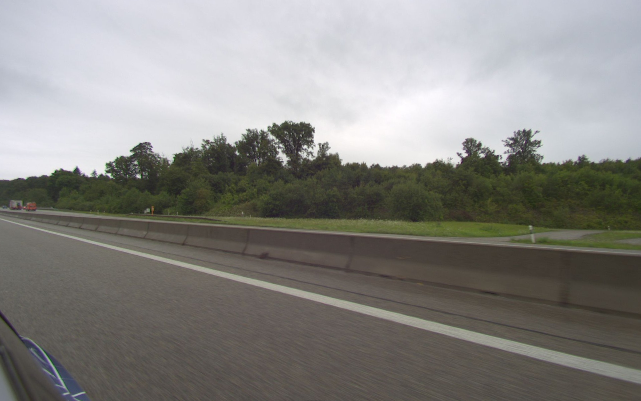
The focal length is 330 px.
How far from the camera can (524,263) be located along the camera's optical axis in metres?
5.36

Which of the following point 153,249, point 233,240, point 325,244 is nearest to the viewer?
point 325,244

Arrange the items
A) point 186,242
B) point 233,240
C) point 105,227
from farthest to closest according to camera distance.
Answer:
point 105,227 → point 186,242 → point 233,240

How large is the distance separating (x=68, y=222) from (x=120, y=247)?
19.5 meters

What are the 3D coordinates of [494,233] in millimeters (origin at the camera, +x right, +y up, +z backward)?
(17540, -3230, -32583)

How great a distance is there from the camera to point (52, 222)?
31.2m

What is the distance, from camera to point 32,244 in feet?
45.6

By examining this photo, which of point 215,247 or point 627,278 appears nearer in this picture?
point 627,278

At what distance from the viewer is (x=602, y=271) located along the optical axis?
4.70 m

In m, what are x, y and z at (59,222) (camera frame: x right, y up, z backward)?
(-22.64, -1.97, -29.41)

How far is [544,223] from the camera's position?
2996 inches

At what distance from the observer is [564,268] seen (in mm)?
5008

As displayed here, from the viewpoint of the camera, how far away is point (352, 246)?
764 centimetres

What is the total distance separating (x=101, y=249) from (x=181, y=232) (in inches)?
108

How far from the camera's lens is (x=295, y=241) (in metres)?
8.88

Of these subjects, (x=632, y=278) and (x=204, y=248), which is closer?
(x=632, y=278)

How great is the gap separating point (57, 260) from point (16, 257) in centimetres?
193

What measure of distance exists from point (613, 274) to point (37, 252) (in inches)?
593

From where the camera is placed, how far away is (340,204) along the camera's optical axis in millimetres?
79819

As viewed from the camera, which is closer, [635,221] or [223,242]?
[223,242]

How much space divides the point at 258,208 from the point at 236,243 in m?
69.8

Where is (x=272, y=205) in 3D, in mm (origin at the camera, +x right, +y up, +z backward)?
(-10020, -1411, -77727)

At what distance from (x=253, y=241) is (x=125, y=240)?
8.54 m
